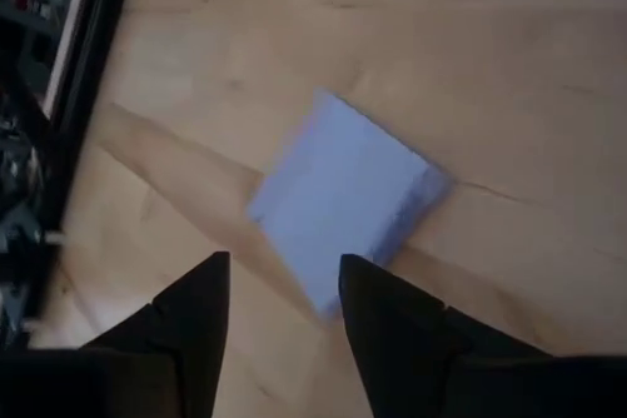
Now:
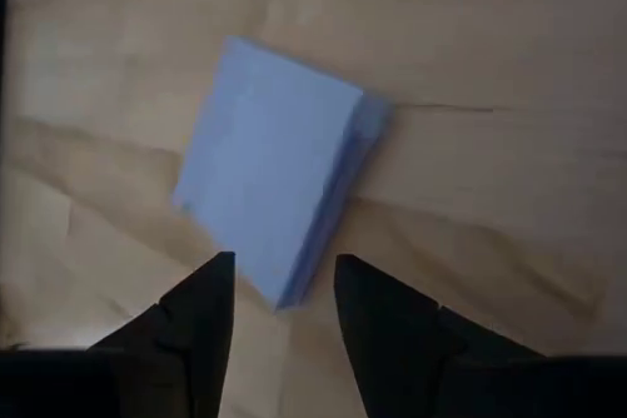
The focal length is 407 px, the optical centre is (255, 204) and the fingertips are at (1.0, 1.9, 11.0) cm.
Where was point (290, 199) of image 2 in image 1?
[352, 235]
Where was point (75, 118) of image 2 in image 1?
[169, 119]
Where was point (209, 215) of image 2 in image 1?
[277, 233]
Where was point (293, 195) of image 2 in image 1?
[355, 232]
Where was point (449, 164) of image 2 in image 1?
[486, 235]
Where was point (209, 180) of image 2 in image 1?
[284, 204]
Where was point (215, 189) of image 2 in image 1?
[289, 213]
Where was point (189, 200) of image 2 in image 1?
[261, 216]
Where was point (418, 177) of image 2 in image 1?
[459, 239]
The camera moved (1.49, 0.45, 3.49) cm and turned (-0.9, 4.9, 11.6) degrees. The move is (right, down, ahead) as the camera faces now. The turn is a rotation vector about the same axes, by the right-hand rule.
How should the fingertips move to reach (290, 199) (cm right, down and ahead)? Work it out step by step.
Match in image 1: (352, 235)
Lens distortion: small
Without the rotation = (352, 235) rotated by (0.9, -4.9, -11.6) degrees = (320, 212)
Disparity in x = 320 - 290 = 30 px
Pixels from centre = 320 - 255 = 65 px
Depth = (focal length * move right - pixels from centre * move ahead) / disparity = (407 * 1.49 - 65 * 3.49) / 30 = (606.43 - 226.85) / 30 = 379.58 / 30 = 12.7 cm
Right of the camera = (x - centre x) * depth / focal length = (290 - 255) * 12.7 / 407 = 1.1 cm
Down from the camera = (y - centre y) * depth / focal length = (199 - 204) * 12.7 / 407 = -0.2 cm
Offset = (right, down, depth) - fingertips = (1.1, -0.2, 12.7) - (1.0, 1.9, 11.0) = (0.1, -2.1, 1.7) cm
Would the fingertips close on that exact spot? no
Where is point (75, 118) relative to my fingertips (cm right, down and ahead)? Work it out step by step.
Match in image 1: (169, 119)
Lens distortion: small
Without the rotation = (169, 119) rotated by (0.9, -4.9, -11.6) degrees = (115, 133)
Disparity in x = 115 - 75 = 40 px
Pixels from centre = 115 - 255 = -140 px
Depth = (focal length * move right - pixels from centre * move ahead) / disparity = (407 * 1.49 - (-140) * 3.49) / 40 = (606.43 - (-488.6)) / 40 = 1095.03 / 40 = 27.4 cm
Right of the camera: about -12.3 cm
Down from the camera: about -5.9 cm
Offset = (right, down, depth) - fingertips = (-12.3, -5.9, 27.4) - (1.0, 1.9, 11.0) = (-13.3, -7.8, 16.4) cm
Would the fingertips close on that exact spot? no
